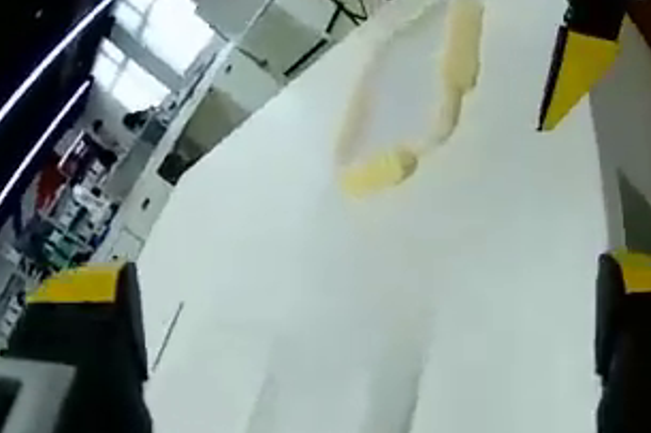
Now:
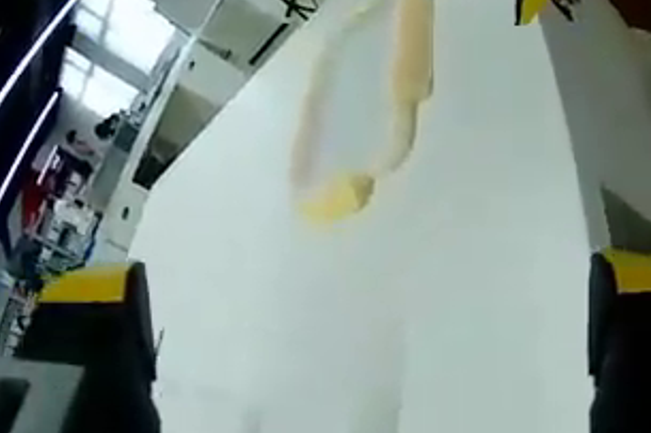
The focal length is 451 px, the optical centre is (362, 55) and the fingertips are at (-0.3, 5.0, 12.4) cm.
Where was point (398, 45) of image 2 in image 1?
[448, 43]
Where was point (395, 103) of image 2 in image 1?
[443, 87]
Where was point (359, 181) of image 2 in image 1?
[403, 156]
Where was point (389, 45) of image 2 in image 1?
[439, 43]
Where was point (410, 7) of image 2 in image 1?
[461, 14]
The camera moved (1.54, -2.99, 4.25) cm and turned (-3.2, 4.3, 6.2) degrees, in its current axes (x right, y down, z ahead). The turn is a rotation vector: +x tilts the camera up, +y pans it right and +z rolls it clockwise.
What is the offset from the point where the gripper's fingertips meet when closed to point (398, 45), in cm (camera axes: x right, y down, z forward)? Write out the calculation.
Same point in image 1: (448, 43)
Lens distortion: small
Corrected for the turn = (448, 43) rotated by (3.2, -4.3, -6.2) degrees = (411, 11)
Disparity in y = 11 − 45 = -34 px
Pixels from centre = 11 − 55 = -44 px
Depth = (focal length × move down − pixels from centre × move ahead) / disparity = (451 × (-2.99) − (-44) × 4.25) / (-34) = (-1348.49 − (-187)) / (-34) = -1161.49 / (-34) = 34.2 cm
Right of the camera = (x − centre x) × depth / focal length = (398 − 362) × 34.2 / 451 = 2.7 cm
Down from the camera = (y − centre y) × depth / focal length = (45 − 55) × 34.2 / 451 = -0.8 cm
From the fingertips = (right, down, depth) − fingertips = (2.7, -0.8, 34.2) − (-0.3, 5.0, 12.4) = (3.0, -5.8, 21.8) cm
Between the fingers? no
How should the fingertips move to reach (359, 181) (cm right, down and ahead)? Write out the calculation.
Same point in image 1: (403, 156)
Lens distortion: small
Corrected for the turn = (403, 156) rotated by (3.2, -4.3, -6.2) degrees = (378, 126)
Disparity in y = 126 − 181 = -55 px
Pixels from centre = 126 − 55 = 71 px
Depth = (focal length × move down − pixels from centre × move ahead) / disparity = (451 × (-2.99) − 71 × 4.25) / (-55) = (-1348.49 − 301.75) / (-55) = -1650.24 / (-55) = 30.0 cm
Right of the camera ≈ -0.2 cm
Down from the camera ≈ 8.6 cm
From the fingertips = (right, down, depth) − fingertips = (-0.2, 8.6, 30.0) − (-0.3, 5.0, 12.4) = (0.1, 3.6, 17.6) cm
Between the fingers? no
